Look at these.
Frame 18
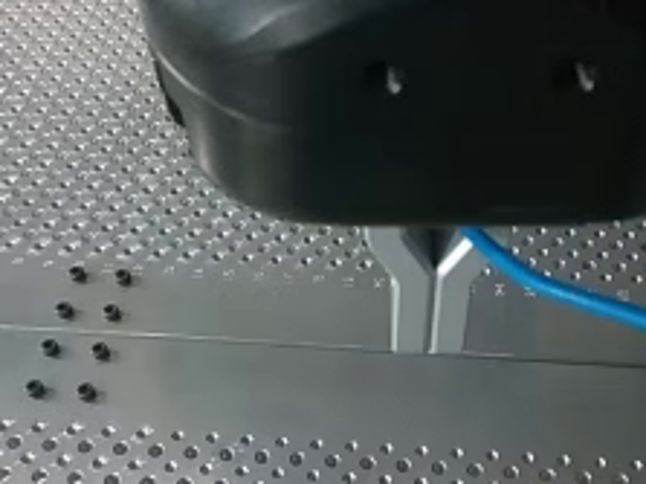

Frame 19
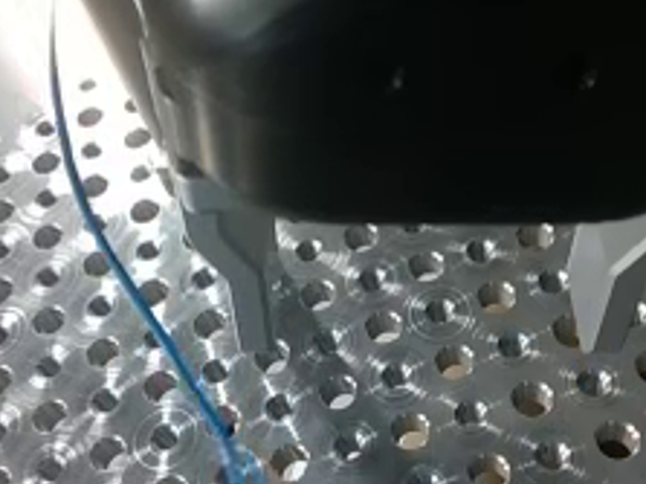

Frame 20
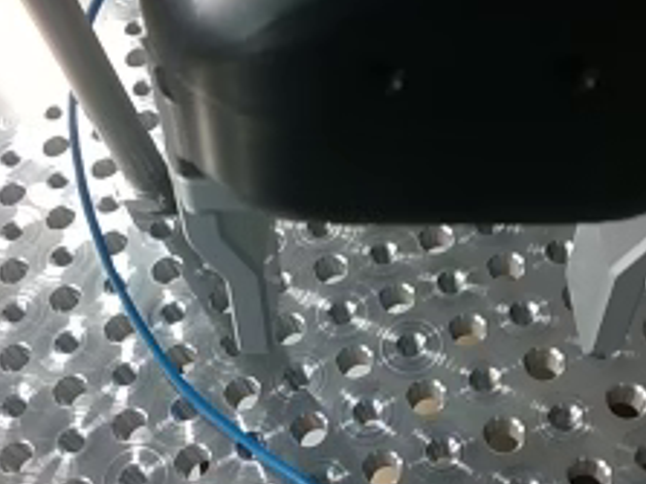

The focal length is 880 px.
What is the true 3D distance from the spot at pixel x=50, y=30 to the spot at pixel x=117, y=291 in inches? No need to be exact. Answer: 3 inches
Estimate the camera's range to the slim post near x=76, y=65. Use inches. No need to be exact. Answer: 8 inches
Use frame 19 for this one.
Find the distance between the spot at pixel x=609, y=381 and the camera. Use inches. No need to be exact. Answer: 8 inches
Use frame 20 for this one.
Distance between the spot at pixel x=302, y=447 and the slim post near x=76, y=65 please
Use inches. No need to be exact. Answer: 4 inches
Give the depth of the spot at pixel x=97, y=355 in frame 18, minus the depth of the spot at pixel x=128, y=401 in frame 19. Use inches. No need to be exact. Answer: 13 inches
